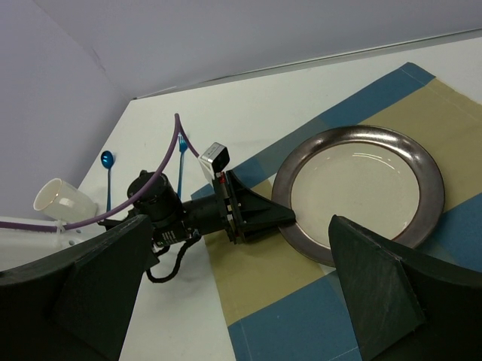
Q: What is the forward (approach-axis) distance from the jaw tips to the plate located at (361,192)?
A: About 7.2 inches.
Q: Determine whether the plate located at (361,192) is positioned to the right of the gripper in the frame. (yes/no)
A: Yes.
